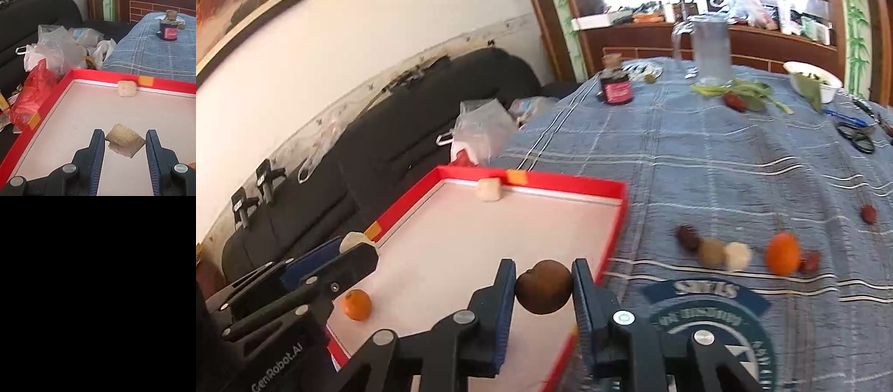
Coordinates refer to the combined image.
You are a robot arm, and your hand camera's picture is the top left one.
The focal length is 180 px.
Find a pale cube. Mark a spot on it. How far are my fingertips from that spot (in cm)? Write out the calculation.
Where the fingertips would meet: at (124, 134), depth ≈ 13.1 cm
Pale cube: at (127, 88), depth ≈ 28.4 cm
Ahead = object depth - fingertip depth = 28.4 - 13.1 = 15.3 cm
Right of the fingertips ≈ 0.4 cm
Down from the fingertips ≈ -3.4 cm
Distance = sqrt(ahead^2 + right^2 + down^2) = sqrt(15.3^2 + 0.4^2 + (-3.4)^2) = 15.7 cm
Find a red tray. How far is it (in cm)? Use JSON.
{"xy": [46, 106], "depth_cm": 23.4}
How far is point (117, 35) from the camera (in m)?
1.12
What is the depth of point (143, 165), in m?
0.19
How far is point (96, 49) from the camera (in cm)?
98.7
